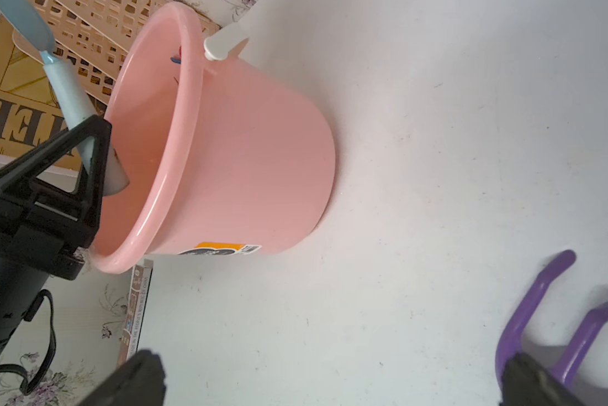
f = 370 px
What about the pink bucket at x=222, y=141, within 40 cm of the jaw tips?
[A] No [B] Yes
B
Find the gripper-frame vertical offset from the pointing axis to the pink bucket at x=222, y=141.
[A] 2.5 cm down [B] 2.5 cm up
A
